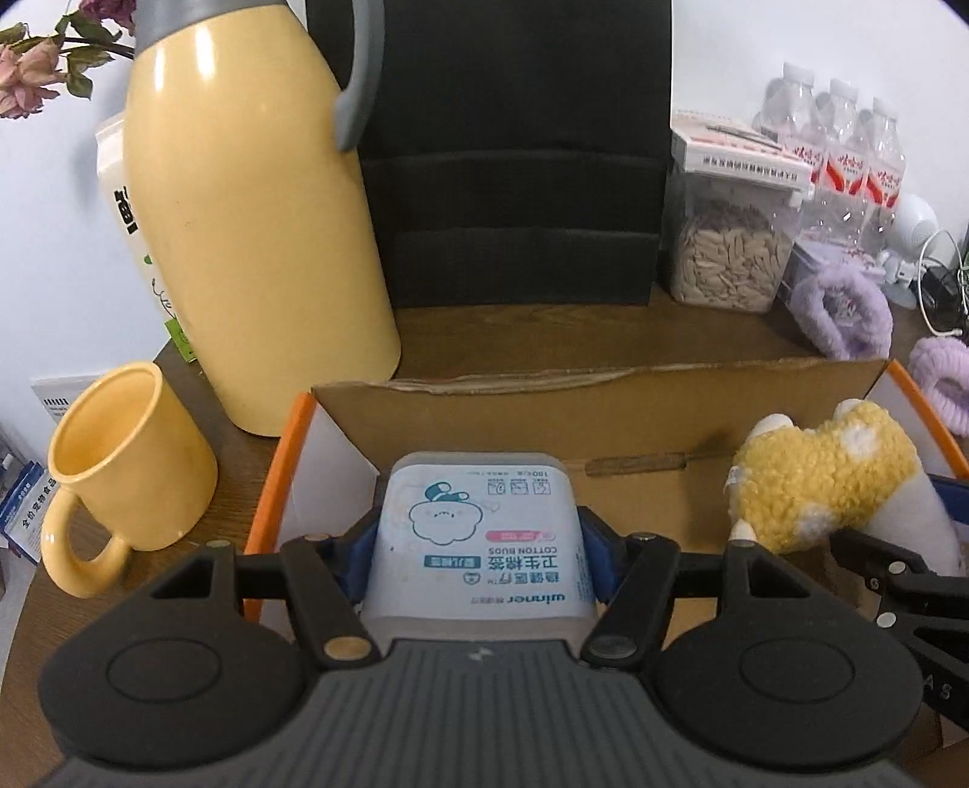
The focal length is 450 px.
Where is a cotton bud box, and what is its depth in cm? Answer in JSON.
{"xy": [478, 539], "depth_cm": 11.7}
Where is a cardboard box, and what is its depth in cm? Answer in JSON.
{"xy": [605, 387], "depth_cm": 19.9}
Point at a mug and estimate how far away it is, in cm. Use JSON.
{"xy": [126, 447], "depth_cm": 17.5}
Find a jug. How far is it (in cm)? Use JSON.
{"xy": [254, 223], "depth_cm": 18.7}
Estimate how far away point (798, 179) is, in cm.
22.2
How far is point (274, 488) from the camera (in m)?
0.157
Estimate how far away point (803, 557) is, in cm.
18.3
